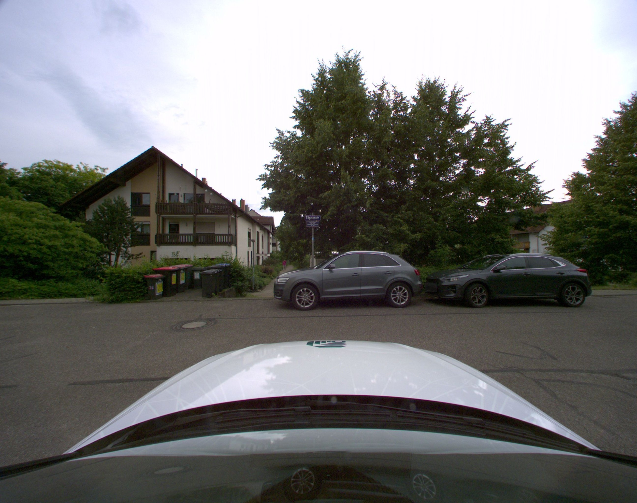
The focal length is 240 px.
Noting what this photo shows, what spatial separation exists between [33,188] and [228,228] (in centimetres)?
2419

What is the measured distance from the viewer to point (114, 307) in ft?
23.5

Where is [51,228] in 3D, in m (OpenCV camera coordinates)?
(-13.02, -1.04, 11.44)

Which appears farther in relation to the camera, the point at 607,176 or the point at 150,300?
the point at 607,176

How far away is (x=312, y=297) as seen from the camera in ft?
21.0

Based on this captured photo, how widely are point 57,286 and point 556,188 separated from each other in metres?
24.1

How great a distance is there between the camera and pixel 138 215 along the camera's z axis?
22.6 m

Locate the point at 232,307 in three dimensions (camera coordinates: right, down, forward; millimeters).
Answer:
(-2616, 1621, 6858)

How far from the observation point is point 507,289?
6507 millimetres

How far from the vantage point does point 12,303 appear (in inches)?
313

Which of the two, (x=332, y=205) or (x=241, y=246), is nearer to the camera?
(x=332, y=205)

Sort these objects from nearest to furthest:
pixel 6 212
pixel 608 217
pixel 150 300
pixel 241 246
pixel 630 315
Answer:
pixel 630 315
pixel 150 300
pixel 6 212
pixel 608 217
pixel 241 246

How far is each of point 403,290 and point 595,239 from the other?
47.4 ft

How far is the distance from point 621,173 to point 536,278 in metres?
13.5

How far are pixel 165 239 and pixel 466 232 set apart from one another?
24.8m

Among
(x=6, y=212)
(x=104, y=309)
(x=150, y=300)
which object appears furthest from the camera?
(x=6, y=212)

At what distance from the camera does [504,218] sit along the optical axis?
431 inches

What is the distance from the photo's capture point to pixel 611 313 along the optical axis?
571cm

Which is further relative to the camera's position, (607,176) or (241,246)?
(241,246)

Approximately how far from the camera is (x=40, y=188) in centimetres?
2695

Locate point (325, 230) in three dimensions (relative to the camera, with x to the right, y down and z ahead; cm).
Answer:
(13, -102, 1243)

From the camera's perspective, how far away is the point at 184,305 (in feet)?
23.8

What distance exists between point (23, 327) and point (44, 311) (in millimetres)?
2243
